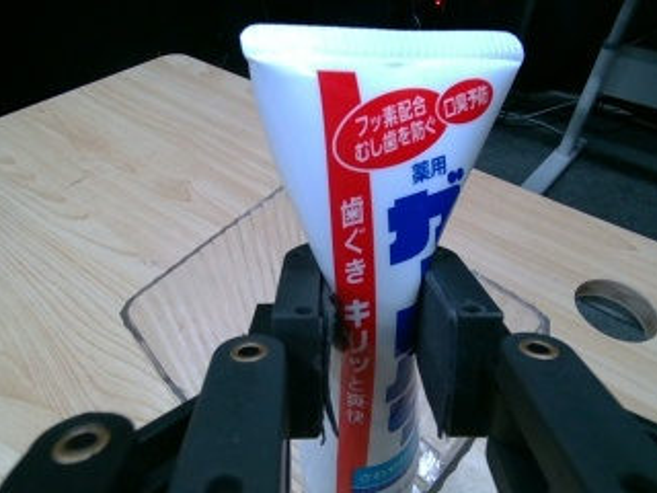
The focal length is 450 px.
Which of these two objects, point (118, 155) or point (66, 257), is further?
point (118, 155)

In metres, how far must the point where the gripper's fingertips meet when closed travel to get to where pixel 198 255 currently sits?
0.08

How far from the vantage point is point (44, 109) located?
0.45m

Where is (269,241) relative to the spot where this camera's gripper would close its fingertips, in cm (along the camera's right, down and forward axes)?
(-3.5, -1.1, 8.4)

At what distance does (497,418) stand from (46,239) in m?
0.34

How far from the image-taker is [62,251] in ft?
1.03

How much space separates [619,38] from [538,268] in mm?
1343

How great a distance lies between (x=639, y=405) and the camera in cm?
23.8

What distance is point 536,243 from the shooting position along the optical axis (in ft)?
1.07

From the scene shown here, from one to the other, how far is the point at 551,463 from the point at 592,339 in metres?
0.25

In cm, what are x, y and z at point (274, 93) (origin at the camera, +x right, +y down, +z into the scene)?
(-0.8, -2.4, 6.9)

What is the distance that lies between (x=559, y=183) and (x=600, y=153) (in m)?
0.28

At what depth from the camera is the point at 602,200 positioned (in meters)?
1.42

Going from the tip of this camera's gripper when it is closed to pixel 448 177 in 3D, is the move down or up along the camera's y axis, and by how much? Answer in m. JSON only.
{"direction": "up", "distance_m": 0.021}

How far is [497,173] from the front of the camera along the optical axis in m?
1.54

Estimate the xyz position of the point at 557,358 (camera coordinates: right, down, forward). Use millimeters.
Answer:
(35, 17, 68)

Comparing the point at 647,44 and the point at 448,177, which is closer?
the point at 448,177

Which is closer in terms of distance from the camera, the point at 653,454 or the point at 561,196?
the point at 653,454

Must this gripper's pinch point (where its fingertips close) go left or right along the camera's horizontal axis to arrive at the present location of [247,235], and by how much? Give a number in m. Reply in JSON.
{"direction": "left", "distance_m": 0.043}

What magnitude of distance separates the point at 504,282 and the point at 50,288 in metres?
0.30

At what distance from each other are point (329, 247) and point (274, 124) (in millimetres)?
24

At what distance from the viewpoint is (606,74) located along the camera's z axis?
135.1 cm

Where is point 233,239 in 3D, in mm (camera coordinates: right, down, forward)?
(-38, -3, 180)

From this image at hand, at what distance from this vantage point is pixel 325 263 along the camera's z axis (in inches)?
3.30

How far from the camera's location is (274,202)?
0.621ft

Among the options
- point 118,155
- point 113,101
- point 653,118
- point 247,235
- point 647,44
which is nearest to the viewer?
point 247,235

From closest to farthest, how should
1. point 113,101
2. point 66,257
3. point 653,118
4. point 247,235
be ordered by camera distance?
point 247,235 → point 66,257 → point 113,101 → point 653,118
